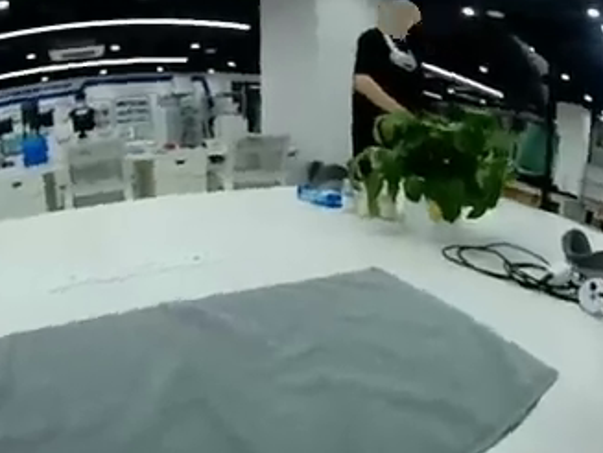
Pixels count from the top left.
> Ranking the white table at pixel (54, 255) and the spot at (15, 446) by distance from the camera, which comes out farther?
The white table at pixel (54, 255)
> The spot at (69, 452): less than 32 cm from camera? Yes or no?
Yes
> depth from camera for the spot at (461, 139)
Approx. 75.7 cm
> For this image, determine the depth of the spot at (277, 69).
Approx. 401.1 cm
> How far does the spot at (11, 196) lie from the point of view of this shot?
Approx. 214.8 cm
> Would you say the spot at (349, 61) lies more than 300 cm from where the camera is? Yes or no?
Yes
